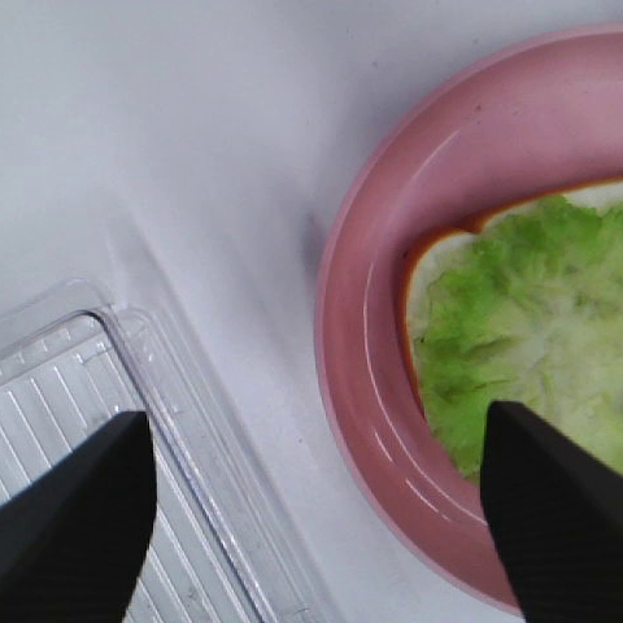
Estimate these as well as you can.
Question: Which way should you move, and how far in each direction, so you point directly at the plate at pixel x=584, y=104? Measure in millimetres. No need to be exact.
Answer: 103 millimetres right and 50 millimetres up.

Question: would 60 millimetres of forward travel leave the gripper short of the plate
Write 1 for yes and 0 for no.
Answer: 1

